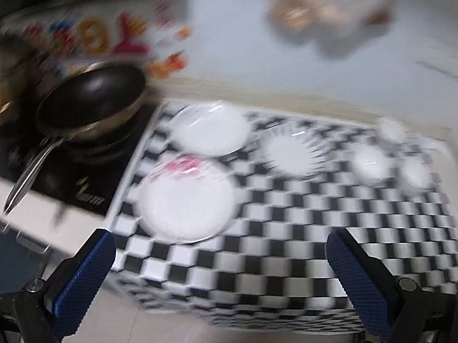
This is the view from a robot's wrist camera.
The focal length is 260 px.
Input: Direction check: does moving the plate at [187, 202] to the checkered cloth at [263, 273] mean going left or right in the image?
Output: right
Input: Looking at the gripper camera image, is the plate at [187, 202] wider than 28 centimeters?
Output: No.
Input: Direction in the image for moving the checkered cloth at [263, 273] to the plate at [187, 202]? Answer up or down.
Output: up
